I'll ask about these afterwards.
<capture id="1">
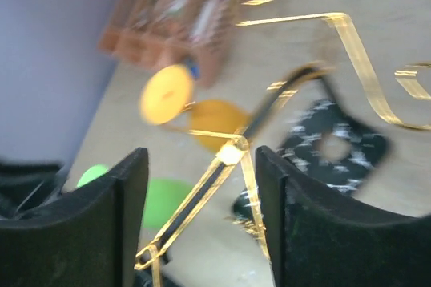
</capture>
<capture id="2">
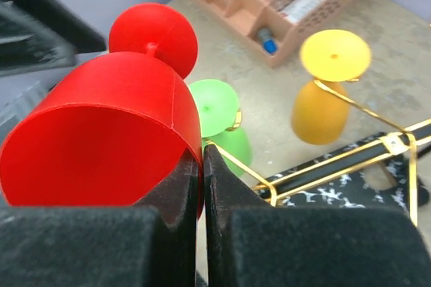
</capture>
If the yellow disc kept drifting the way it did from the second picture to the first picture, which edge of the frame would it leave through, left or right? left
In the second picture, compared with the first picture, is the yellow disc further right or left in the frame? right
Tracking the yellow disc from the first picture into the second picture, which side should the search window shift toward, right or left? right
